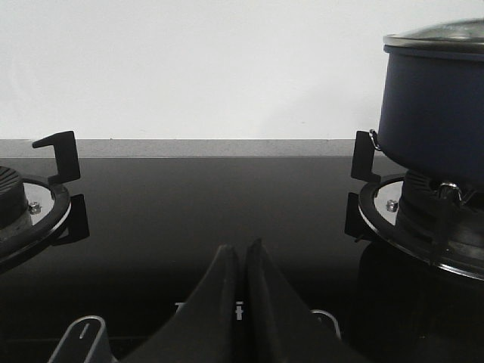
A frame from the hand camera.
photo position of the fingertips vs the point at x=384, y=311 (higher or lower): higher
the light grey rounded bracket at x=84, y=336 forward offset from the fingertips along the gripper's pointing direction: 25 mm
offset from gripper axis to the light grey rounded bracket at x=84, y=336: 65 mm left, then 48 mm down
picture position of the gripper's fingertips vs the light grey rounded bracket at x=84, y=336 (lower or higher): higher
